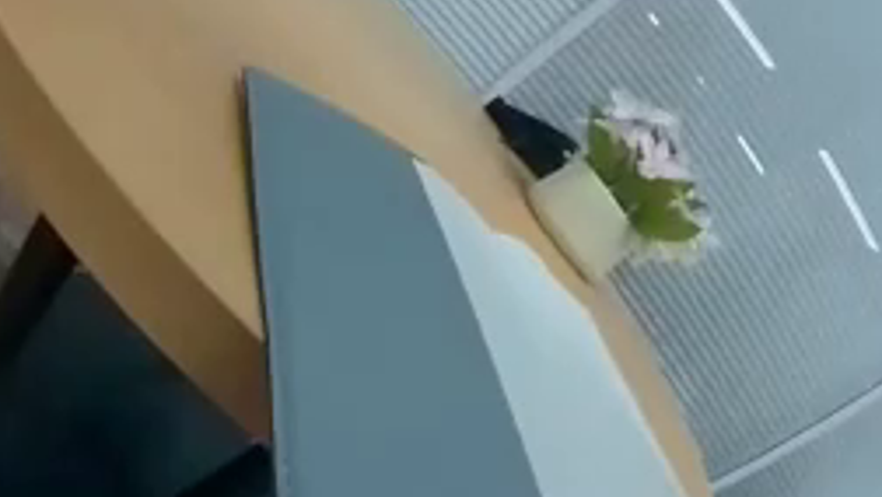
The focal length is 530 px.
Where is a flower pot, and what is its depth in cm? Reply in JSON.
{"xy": [575, 208], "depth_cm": 52.0}
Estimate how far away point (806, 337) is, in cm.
101.4
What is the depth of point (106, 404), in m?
0.686
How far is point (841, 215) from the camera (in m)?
0.913
